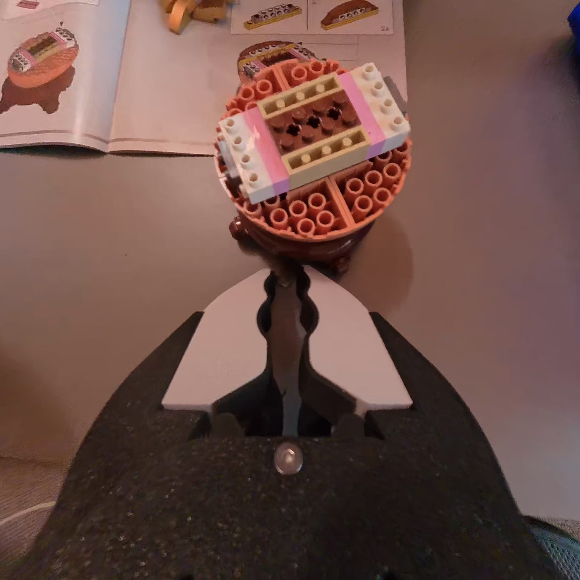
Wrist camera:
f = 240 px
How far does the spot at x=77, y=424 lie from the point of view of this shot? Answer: I'd say 135 mm.
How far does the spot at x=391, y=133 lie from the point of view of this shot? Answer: I'd say 87 mm.
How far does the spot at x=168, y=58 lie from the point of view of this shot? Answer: I'd say 170 mm.
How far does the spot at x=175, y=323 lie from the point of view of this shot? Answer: I'd say 143 mm.
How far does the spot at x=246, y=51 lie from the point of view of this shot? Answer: I'd say 170 mm.
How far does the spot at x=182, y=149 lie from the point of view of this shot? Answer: I'd say 159 mm.
